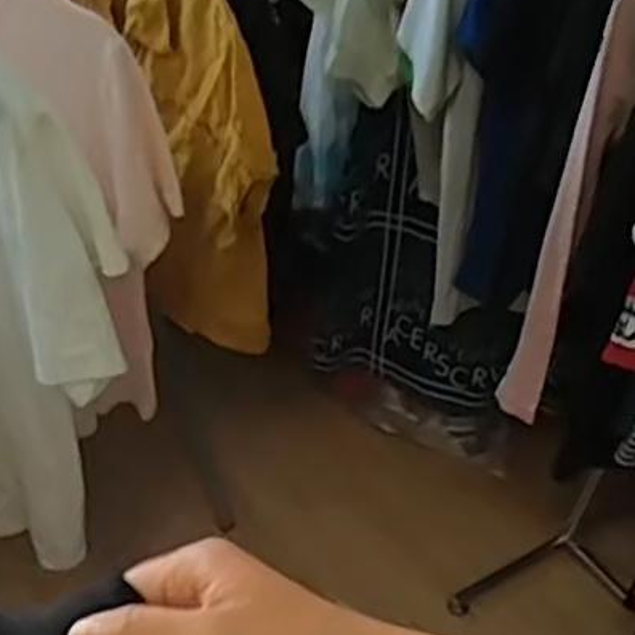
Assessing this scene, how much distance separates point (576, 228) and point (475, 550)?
2.498ft

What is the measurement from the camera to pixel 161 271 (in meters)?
1.28

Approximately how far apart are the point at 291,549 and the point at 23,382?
839 mm

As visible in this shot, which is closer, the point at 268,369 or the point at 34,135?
the point at 34,135

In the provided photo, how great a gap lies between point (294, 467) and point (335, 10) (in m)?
0.81

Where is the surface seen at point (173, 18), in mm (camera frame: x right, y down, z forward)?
(-150, -308, 1080)

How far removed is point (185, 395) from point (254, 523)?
274 millimetres

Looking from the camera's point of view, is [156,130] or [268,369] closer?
[156,130]

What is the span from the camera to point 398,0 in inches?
50.44

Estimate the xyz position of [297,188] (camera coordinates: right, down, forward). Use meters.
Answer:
(-0.032, -0.206, 1.655)

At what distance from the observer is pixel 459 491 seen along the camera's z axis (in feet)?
5.87

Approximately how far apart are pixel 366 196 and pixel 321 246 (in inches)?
4.59

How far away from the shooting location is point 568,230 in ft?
3.88

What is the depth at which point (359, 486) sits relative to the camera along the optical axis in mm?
1793

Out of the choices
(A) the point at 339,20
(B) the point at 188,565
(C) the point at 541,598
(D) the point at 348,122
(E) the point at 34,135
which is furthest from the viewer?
(C) the point at 541,598

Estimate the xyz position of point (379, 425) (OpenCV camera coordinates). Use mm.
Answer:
(124, 219, 1950)

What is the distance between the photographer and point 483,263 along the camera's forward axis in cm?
152.8

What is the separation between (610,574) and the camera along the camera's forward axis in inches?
68.58

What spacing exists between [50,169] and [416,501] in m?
1.06

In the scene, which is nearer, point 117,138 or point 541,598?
point 117,138

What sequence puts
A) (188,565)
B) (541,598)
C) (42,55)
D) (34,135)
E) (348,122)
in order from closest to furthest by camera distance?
(188,565), (34,135), (42,55), (348,122), (541,598)

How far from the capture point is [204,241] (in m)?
1.24

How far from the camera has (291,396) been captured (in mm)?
1820
